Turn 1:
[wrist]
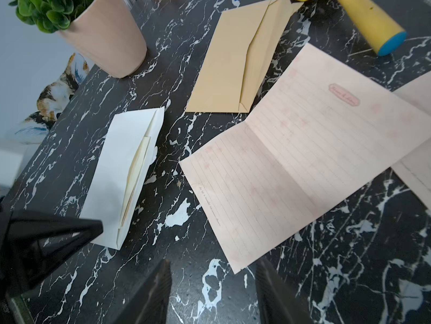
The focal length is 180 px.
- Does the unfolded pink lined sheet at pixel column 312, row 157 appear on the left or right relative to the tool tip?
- Right.
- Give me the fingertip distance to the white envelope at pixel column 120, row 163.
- 266 millimeters.
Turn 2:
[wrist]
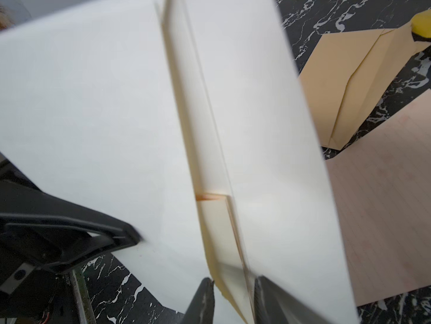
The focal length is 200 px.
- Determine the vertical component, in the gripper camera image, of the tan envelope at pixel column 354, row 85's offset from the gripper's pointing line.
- Up 67 millimeters.
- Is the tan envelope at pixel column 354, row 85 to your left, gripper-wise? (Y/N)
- N.
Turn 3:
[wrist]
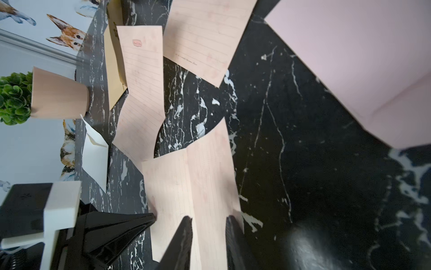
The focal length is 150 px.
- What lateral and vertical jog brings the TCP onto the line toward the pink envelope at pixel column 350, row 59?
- Right 89 millimeters / up 86 millimeters.
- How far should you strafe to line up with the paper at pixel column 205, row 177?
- Left 5 millimeters.
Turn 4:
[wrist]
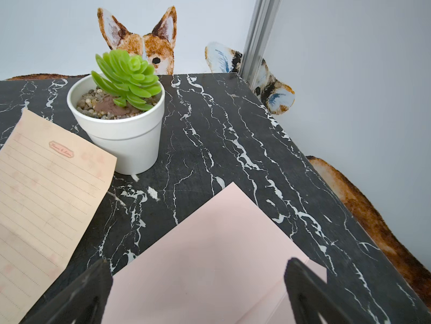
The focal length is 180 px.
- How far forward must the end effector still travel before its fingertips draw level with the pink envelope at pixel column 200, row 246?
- 65 millimeters.
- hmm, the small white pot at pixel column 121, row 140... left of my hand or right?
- Left.
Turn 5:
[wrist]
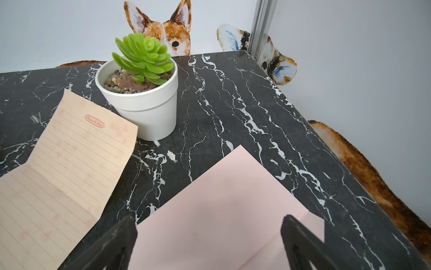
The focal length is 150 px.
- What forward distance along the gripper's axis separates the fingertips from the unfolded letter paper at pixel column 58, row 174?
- 79 millimeters.
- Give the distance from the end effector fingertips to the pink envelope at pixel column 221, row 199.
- 86 millimeters.
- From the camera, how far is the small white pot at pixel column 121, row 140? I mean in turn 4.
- 171 millimeters.
